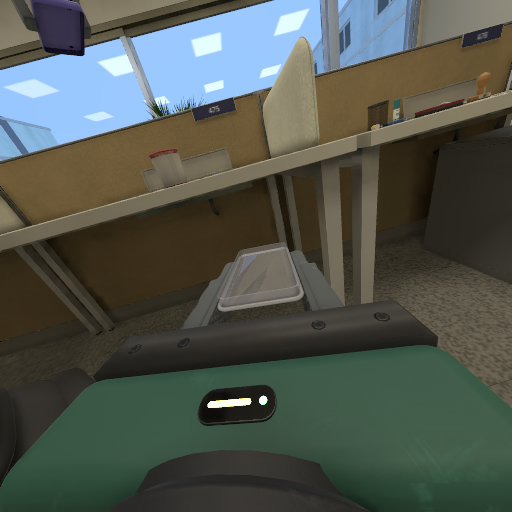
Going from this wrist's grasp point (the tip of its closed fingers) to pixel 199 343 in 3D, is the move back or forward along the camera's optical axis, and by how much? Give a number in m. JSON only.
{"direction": "back", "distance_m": 0.117}

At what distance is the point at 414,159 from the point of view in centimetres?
112.5

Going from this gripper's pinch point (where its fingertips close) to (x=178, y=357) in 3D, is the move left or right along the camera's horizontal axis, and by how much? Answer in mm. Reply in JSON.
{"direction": "left", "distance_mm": 36}

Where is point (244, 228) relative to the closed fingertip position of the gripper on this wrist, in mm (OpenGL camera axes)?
(-81, 185, -975)

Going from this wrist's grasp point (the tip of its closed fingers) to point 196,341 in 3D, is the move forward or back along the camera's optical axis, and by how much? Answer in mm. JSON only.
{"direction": "back", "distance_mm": 116}

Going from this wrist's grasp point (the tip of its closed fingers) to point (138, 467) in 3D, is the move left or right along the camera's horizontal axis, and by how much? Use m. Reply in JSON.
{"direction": "left", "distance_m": 0.033}

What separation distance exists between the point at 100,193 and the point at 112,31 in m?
2.300

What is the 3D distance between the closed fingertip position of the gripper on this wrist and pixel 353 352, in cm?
13.5

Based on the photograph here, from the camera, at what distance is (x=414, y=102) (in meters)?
0.944

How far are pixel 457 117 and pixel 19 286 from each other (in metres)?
2.019

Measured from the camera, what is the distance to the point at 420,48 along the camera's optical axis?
904 mm

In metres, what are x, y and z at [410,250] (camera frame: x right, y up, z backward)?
(1.023, 0.036, -1.221)

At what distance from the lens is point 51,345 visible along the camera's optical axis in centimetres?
127.6

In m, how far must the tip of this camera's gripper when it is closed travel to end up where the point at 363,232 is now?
0.390

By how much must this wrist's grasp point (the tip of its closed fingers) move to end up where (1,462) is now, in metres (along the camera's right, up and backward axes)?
(-0.288, -0.214, -0.017)

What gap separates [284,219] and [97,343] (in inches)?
56.23

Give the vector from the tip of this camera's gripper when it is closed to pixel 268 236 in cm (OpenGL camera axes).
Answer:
(7.3, 13.9, -101.9)

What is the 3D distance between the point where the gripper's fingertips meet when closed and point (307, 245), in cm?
114.3

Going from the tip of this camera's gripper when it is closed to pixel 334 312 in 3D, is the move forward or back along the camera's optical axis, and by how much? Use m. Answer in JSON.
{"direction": "back", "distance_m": 0.117}

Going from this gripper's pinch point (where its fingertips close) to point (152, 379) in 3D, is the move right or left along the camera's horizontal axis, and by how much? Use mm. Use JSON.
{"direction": "left", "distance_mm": 41}
